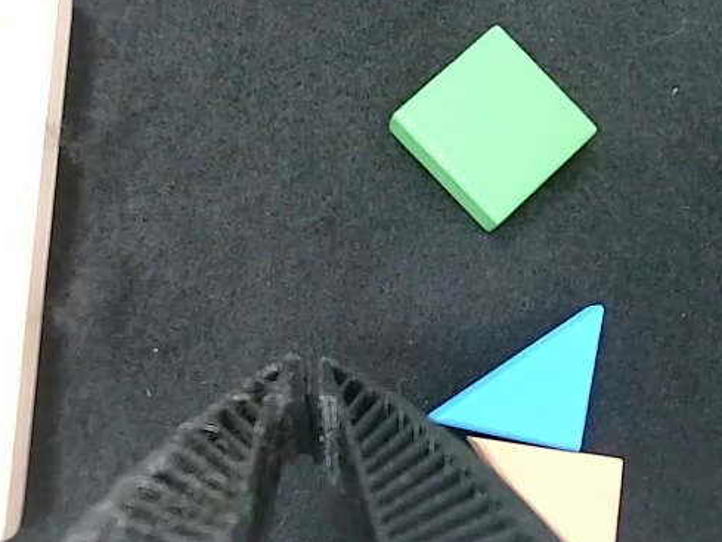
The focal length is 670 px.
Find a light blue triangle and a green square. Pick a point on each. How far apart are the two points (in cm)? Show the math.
Light blue triangle: at (533, 399), depth ≈ 15.1 cm
Green square: at (490, 126), depth ≈ 15.8 cm
Gap across the image ≈ 6.4 cm
Depth gap = 15.8 - 15.1 = 0.7 cm
Total distance = √(gap across the image² + depth gap²) = √(6.4² + 0.7²) = 6.4 cm
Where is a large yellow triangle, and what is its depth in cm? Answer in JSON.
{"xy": [572, 488], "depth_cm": 14.8}
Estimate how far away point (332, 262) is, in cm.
15.8
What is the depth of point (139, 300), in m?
0.151
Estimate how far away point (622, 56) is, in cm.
17.6
